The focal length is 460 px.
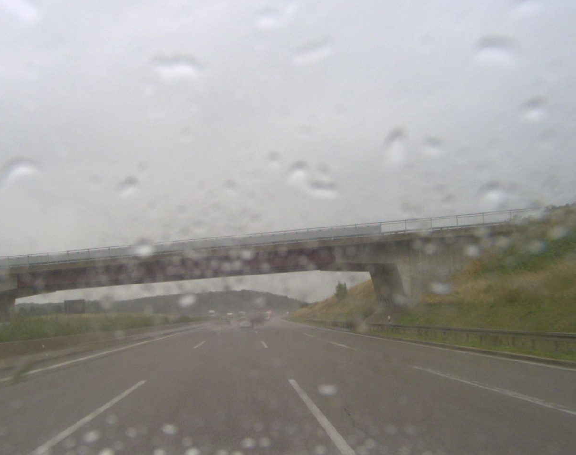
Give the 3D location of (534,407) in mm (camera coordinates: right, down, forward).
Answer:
(3837, 2816, 7374)

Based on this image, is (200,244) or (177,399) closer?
(177,399)

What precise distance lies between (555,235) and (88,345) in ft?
116

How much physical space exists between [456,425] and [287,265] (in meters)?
40.7

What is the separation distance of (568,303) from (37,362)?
922 inches

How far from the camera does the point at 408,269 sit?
149 ft

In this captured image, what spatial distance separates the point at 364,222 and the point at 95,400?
39.1 meters

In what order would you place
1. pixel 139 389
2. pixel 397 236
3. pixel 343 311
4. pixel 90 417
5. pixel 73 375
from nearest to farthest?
1. pixel 90 417
2. pixel 139 389
3. pixel 73 375
4. pixel 397 236
5. pixel 343 311

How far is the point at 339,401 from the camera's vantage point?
7.68 metres

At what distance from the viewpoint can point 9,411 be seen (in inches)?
259

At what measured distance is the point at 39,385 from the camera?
9317 mm

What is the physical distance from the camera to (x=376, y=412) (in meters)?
6.80

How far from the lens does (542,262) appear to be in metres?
33.9

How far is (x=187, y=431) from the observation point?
18.1 feet

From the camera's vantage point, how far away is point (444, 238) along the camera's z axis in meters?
45.5

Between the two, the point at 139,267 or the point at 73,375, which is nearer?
the point at 73,375

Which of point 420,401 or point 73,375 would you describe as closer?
point 420,401

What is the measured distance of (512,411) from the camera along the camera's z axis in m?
7.06

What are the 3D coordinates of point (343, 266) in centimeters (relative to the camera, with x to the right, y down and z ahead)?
(562, 425, 5023)

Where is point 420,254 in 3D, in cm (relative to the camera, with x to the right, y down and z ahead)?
(1215, 273, 4547)

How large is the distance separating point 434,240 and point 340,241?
28.4ft

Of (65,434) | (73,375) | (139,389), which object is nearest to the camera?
(65,434)

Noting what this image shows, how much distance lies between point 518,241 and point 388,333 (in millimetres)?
13154
